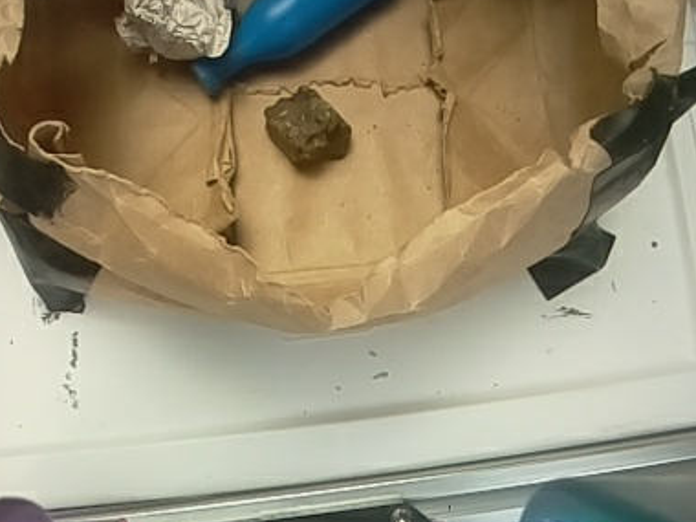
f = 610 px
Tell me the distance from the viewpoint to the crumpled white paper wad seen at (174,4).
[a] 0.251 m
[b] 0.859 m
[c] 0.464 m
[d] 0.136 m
a
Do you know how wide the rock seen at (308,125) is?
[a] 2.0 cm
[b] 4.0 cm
b
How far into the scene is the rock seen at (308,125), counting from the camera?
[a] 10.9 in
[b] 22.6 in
a
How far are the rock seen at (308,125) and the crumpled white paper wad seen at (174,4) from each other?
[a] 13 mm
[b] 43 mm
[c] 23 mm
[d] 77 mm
d
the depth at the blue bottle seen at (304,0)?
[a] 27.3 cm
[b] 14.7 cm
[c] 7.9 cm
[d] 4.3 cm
a
